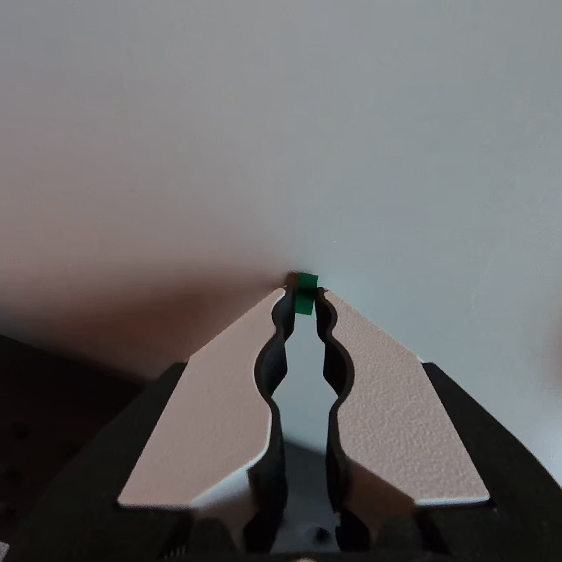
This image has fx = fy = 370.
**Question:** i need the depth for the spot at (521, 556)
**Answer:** It's roughly 4.9 cm from the lens.

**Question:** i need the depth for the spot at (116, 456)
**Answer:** It's roughly 7.1 cm from the lens.

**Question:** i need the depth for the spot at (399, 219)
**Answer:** It's roughly 15.0 cm from the lens.

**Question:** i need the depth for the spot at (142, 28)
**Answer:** It's roughly 15.2 cm from the lens.

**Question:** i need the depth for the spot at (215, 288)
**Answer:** It's roughly 16.2 cm from the lens.

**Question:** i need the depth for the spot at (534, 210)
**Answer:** It's roughly 14.4 cm from the lens.

